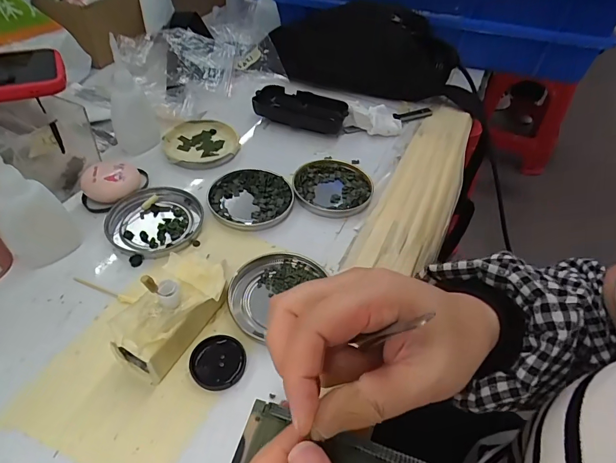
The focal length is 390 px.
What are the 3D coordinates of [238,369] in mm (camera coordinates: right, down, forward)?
(-46, 90, 256)

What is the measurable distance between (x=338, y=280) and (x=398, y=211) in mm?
194

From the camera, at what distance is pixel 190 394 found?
0.25 metres

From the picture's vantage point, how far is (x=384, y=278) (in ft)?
0.60

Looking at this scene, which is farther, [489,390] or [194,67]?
[194,67]

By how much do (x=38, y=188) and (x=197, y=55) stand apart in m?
0.31

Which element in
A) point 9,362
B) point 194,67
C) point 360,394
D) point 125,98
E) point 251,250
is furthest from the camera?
point 194,67

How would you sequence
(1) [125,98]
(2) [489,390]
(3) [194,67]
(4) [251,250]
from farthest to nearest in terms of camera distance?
(3) [194,67], (1) [125,98], (4) [251,250], (2) [489,390]

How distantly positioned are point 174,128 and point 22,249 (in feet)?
0.64

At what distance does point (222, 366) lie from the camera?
258 mm

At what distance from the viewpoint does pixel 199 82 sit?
49.8cm

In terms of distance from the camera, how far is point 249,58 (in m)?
0.55

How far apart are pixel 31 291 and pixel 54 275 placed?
1.8 cm

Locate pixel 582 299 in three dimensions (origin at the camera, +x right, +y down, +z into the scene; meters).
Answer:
(0.204, 0.051, 0.289)

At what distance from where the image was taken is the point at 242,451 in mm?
193

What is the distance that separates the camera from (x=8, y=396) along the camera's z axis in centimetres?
23.9

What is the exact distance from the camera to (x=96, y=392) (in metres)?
0.24

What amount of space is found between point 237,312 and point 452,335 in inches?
6.18

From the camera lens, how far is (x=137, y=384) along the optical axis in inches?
9.79

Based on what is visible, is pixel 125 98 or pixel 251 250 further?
pixel 125 98

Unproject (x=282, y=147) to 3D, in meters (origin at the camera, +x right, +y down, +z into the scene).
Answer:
(-0.030, -0.098, 0.454)

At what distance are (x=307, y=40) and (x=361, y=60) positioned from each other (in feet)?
0.28

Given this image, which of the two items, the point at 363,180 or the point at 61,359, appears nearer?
the point at 61,359
